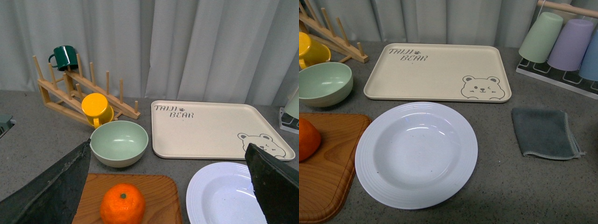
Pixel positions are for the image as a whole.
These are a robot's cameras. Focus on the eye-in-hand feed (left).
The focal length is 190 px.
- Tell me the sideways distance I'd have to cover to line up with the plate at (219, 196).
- 13.7 centimetres to the right
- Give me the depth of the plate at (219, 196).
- 38.6 centimetres
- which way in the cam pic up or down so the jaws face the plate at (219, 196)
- down
